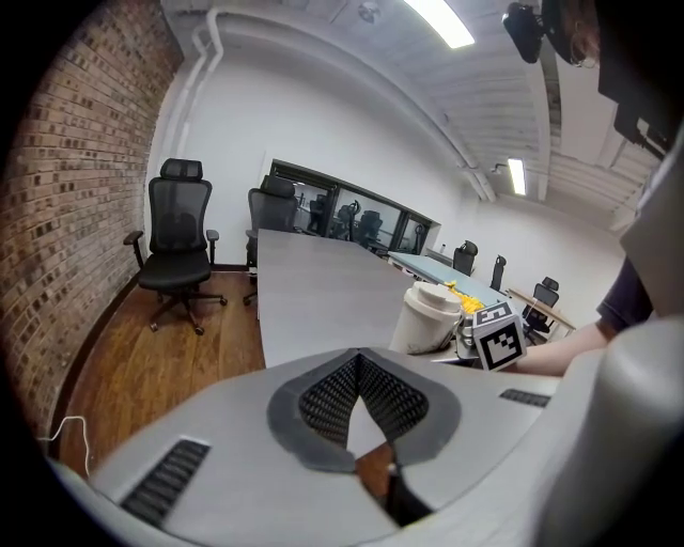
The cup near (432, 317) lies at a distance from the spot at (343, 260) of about 2.4 feet.
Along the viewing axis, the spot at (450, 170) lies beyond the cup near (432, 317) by 8.8 feet.
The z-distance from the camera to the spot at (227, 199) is 4.4 feet.
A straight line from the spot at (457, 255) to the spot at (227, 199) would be 8.7 feet long.
